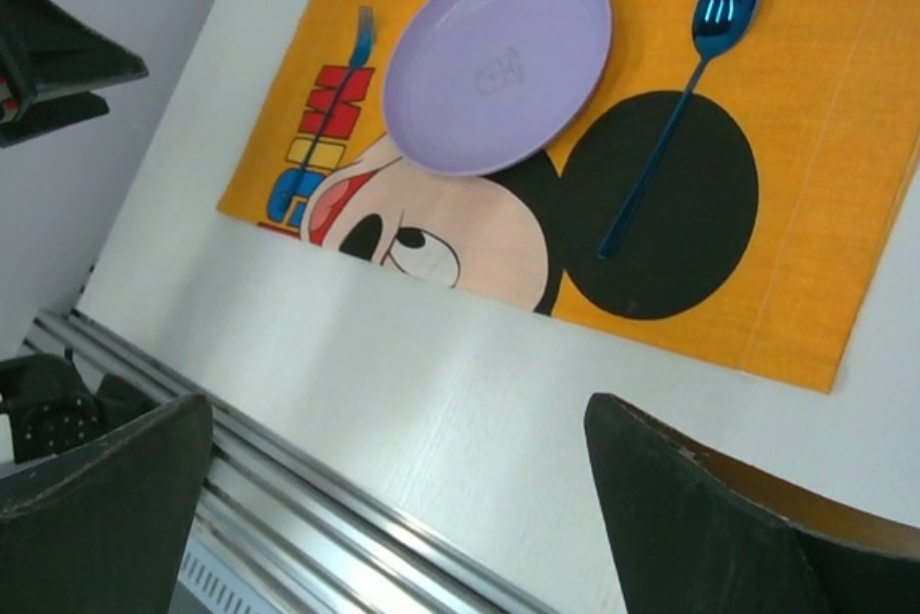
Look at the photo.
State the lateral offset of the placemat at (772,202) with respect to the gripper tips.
Right: 8.8in.

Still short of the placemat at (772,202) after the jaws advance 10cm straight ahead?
Yes.

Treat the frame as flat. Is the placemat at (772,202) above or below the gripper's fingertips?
Above.

